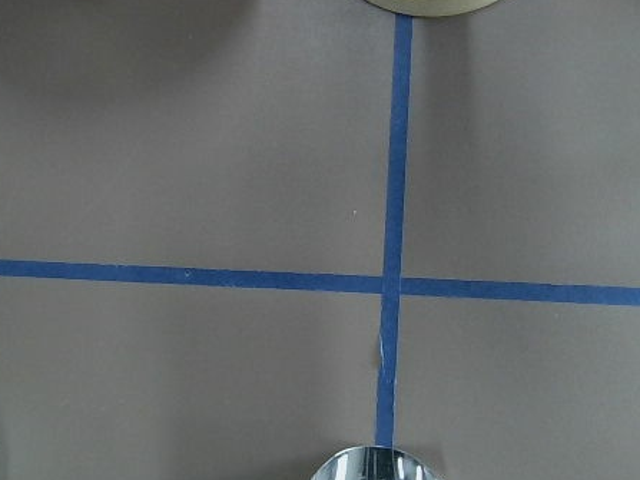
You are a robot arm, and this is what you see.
the depth at point (95,290)? A rough figure will do. Answer in a sentence. I'd estimate 39 cm.
How far does the camera sit from point (63,63)? A rough figure will do. Tell me briefly. 41 cm from the camera.
Along the viewing direction, how far away is point (214,72)? A rough figure will do. Tell me briefly. 40 cm, roughly.
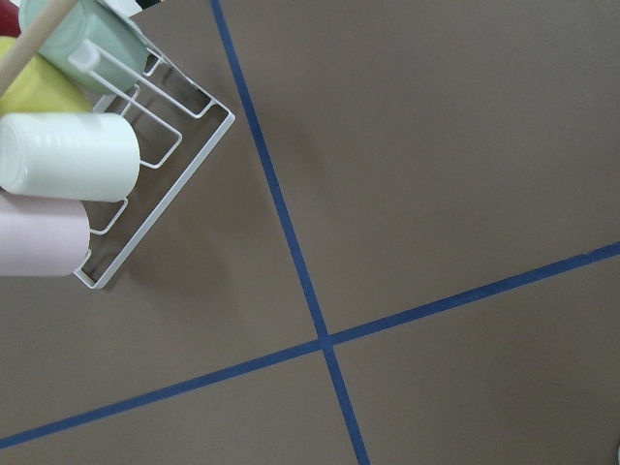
the depth at point (265,126)? A rough figure will do. Answer in a sentence. I'd estimate 44 cm.
How far does the camera sit from point (408,310)? A rough figure will do. Tell me briefly. 40 cm from the camera.
Along the viewing direction, how far away is the cup rack located at (220,129)? A rough figure will do. Tell me briefly. 44 cm, roughly.
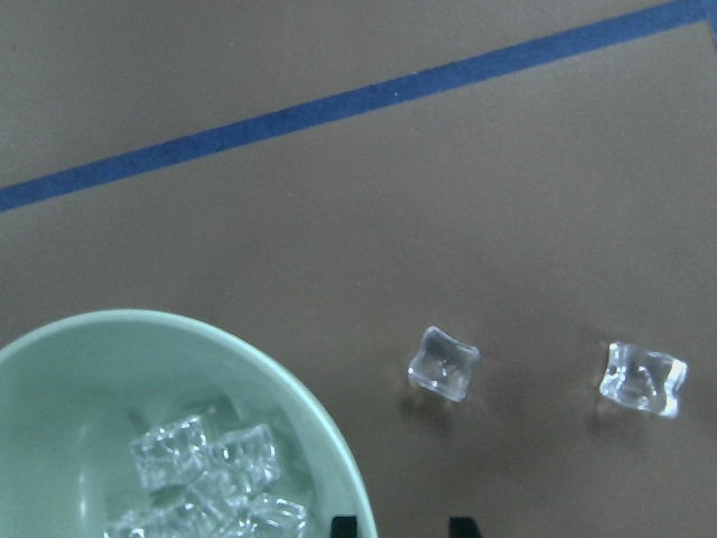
the depth at the loose cubes located at (443,362)? A rough figure will do. Answer in a sentence. I'd estimate 18 cm.
How far does the camera sit from point (323,378)? A rough figure will do. Tell me briefly. 18 cm from the camera.
Along the viewing direction, how far away is point (618,303)? A rough figure will do. Tell me briefly. 17 cm, roughly.
